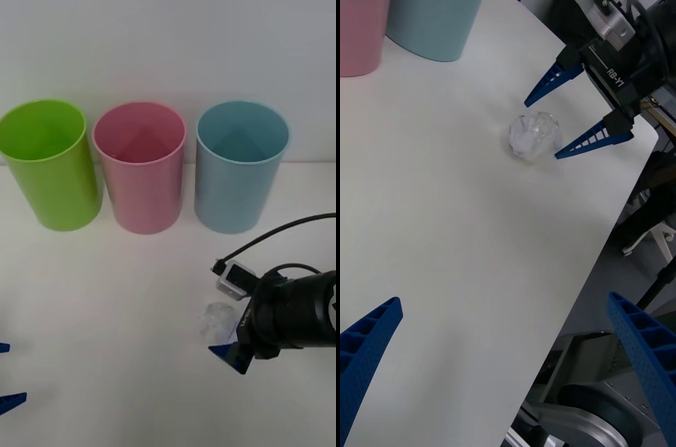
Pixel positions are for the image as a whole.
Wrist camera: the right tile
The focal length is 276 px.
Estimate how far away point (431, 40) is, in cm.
39.3
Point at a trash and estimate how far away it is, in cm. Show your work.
Pixel: (531, 134)
Edge pixels: (528, 113), (540, 155)
Size in the image = √((540 − 528)² + (155 − 113)²) = 44 px
Physical size ≈ 6.1 cm
Distance = focal length × physical size / size in the image = 276 × 6.1 / 44 = 38.3 cm
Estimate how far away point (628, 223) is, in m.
1.689
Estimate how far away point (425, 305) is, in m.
0.236
